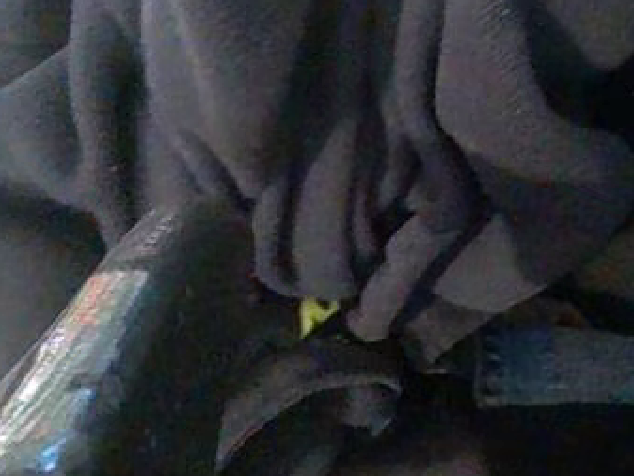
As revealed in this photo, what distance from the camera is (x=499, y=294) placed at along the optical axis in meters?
0.177

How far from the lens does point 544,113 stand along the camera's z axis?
0.382 ft

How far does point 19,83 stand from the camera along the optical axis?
13.7 centimetres

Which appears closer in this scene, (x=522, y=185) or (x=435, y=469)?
(x=522, y=185)

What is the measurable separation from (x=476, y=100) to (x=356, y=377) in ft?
0.291

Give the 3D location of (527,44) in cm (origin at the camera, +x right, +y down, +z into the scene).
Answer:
(3.1, -2.8, 10.7)

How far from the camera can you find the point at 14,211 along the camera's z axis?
0.480 feet

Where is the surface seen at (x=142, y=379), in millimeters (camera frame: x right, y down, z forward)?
(-15, 12, 71)

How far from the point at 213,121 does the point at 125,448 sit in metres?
0.067

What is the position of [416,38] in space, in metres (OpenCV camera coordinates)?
(0.015, -0.031, 0.116)

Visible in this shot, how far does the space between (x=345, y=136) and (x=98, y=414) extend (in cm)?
8.1

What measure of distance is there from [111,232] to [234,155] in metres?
0.032

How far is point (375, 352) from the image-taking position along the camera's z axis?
0.197 meters

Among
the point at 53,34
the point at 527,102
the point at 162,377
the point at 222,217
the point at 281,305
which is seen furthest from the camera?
the point at 281,305

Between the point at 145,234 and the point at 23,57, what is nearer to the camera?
the point at 145,234

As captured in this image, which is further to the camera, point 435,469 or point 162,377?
point 435,469

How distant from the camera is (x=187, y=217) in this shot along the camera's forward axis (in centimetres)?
9.1

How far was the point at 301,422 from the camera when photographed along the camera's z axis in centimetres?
19.4

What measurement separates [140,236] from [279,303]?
0.094 metres

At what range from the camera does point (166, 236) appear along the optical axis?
0.285ft

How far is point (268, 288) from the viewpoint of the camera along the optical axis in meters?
0.177

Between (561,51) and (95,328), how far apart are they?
0.076 meters

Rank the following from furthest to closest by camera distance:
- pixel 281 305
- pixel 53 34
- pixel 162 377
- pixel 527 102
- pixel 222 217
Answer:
pixel 281 305 > pixel 53 34 > pixel 527 102 > pixel 222 217 > pixel 162 377
